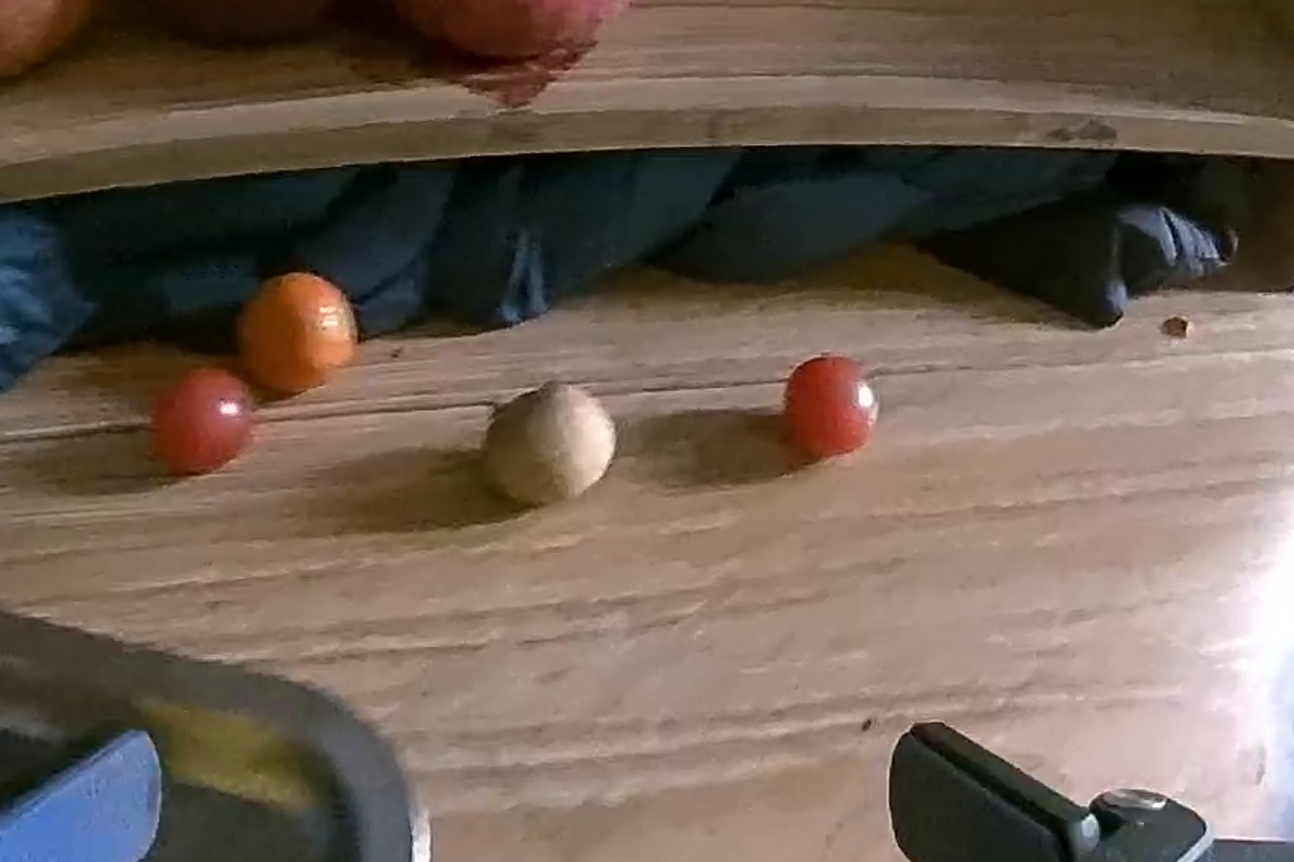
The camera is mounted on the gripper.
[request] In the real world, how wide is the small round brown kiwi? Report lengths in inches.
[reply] Approx. 1.2in
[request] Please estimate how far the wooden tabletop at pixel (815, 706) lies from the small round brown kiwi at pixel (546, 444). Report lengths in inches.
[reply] Approx. 3.3in
